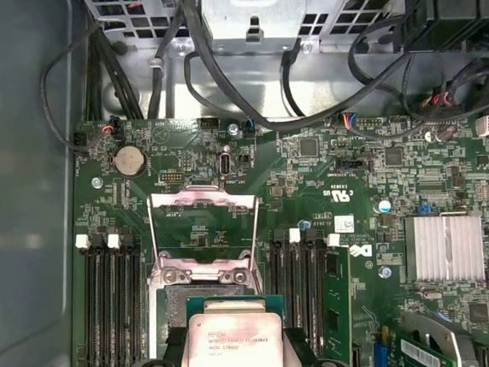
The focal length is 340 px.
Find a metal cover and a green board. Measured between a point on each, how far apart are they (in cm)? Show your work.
Metal cover: at (444, 248), depth ≈ 21.7 cm
Green board: at (321, 177), depth ≈ 23.2 cm
Offset in the image plane ≈ 8.9 cm
Depth offset = 23.2 − 21.7 = 1.5 cm
Total distance = √(offset in the image plane² + depth offset²) = √(8.9² + 1.5²) = 9.0 cm
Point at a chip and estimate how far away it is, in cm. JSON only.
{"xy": [393, 153], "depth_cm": 23.1}
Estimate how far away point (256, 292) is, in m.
0.223
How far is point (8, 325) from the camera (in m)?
0.165
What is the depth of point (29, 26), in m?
0.187
